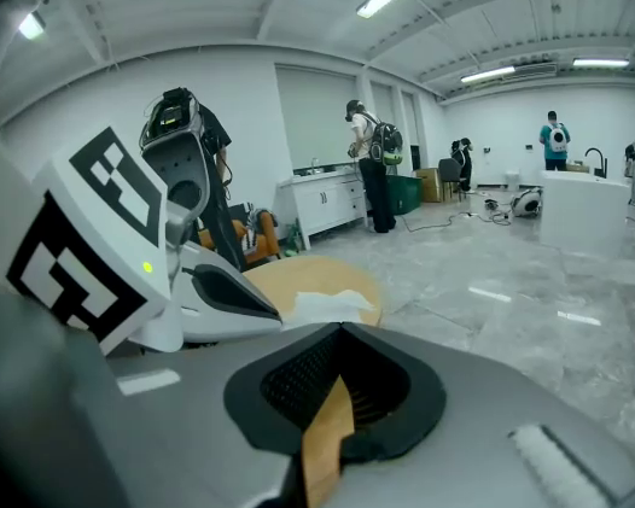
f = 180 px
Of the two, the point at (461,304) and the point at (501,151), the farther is the point at (501,151).
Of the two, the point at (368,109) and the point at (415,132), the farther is the point at (415,132).
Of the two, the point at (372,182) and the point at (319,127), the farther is the point at (319,127).
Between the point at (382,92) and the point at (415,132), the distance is one hundred fifteen centimetres.
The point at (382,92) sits two hundred forty-six centimetres from the camera.
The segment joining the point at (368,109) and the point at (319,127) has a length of ninety-six centimetres.
